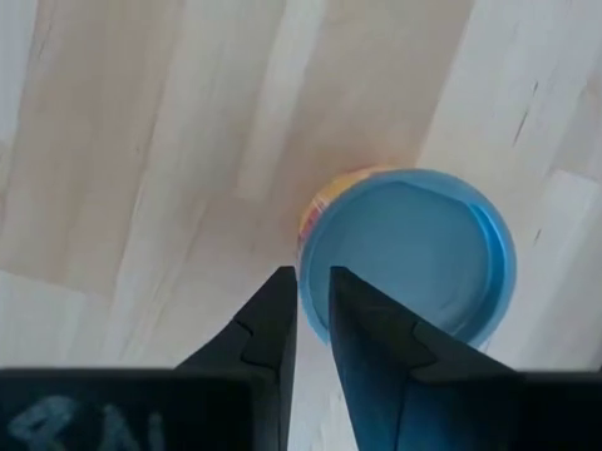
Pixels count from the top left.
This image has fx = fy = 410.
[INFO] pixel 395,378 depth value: 2.5 inches
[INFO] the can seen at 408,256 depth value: 5.3 inches
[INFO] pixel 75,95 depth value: 5.4 inches
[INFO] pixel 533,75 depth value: 5.8 inches
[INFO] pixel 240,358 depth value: 2.4 inches
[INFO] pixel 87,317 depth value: 6.0 inches
